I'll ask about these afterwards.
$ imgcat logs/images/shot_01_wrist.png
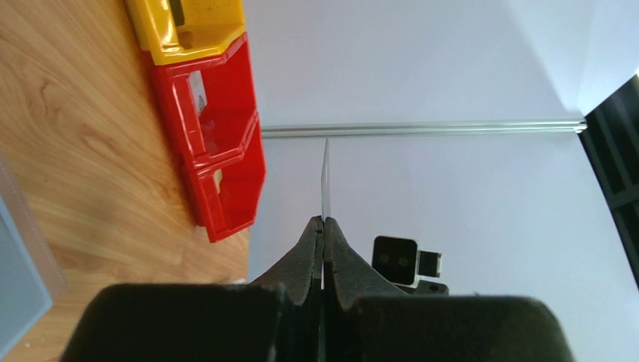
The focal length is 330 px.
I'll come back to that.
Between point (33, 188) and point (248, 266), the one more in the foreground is point (33, 188).
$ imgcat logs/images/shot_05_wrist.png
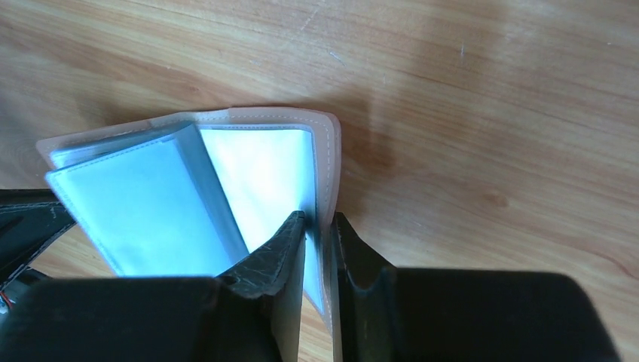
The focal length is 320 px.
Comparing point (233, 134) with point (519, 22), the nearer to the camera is point (519, 22).
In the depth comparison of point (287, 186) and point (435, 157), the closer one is point (435, 157).
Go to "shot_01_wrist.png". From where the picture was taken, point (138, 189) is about 324 mm away.
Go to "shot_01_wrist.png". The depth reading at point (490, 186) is 885 mm.
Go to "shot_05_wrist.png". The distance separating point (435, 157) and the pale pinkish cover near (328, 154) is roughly 42 mm.
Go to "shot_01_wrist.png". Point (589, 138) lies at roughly 2338 mm from the camera.
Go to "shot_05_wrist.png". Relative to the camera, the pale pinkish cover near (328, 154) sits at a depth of 134 mm.
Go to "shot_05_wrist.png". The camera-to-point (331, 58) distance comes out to 115 mm.
